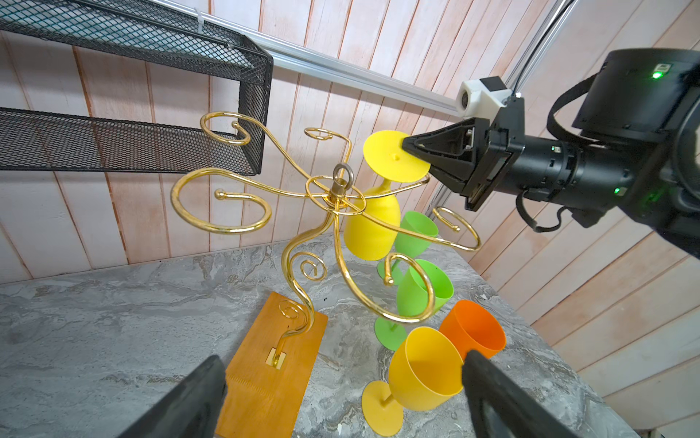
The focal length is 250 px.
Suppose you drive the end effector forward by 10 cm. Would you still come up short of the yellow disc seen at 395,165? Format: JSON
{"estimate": true}
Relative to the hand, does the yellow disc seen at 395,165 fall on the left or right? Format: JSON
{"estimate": "right"}
